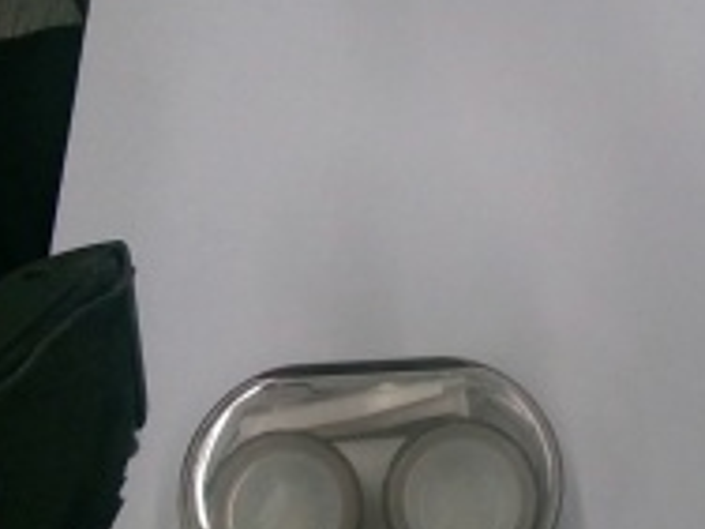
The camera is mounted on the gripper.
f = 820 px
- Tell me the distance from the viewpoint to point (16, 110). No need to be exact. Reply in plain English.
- Relative to the camera, point (16, 110) sits at a depth of 31 centimeters.
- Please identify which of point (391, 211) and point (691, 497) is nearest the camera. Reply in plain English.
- Of the two, point (391, 211) and point (691, 497), the one nearest the camera is point (691, 497).
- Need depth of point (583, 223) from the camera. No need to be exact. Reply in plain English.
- From the look of it, point (583, 223) is 17 centimeters from the camera.
